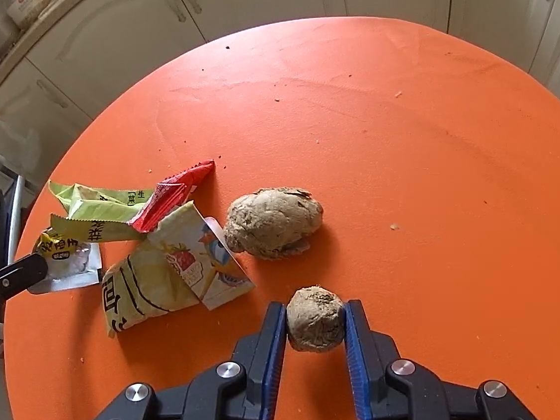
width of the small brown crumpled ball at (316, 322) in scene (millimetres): 21
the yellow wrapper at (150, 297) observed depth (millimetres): 136
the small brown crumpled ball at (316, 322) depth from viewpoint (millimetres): 106
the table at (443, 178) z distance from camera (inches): 6
